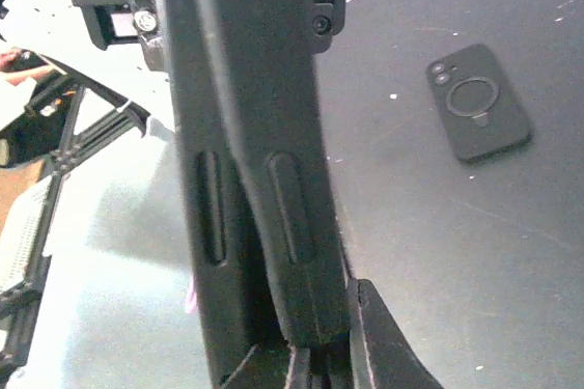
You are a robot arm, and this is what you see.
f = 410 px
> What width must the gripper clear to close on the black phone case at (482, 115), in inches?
3.0 inches
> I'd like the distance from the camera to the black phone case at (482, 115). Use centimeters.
42.1 centimeters
